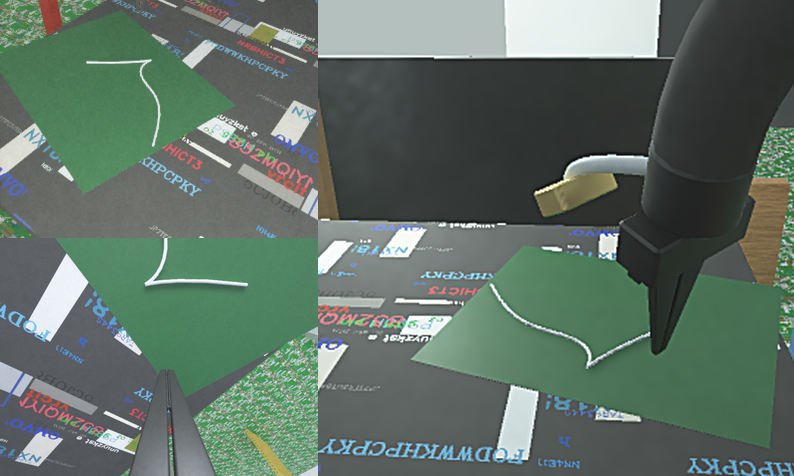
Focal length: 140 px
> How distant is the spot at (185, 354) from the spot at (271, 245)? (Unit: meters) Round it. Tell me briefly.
Straight line: 0.15 m.
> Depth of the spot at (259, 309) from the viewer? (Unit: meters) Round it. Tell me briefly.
0.19 m from the camera.
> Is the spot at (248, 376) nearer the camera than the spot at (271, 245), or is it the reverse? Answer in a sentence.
Pretty sure it's the spot at (271, 245).
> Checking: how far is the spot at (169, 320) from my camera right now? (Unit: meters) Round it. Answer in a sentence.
The spot at (169, 320) sits about 0.18 m away.
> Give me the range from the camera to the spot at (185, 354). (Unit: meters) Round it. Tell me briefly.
0.20 m, roughly.
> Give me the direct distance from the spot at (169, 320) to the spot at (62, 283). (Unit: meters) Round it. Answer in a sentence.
That's roughly 0.12 m.
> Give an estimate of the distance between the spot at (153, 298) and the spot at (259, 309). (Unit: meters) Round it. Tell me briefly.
0.14 m
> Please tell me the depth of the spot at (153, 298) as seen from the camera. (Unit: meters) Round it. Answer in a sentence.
The spot at (153, 298) sits about 0.16 m away.
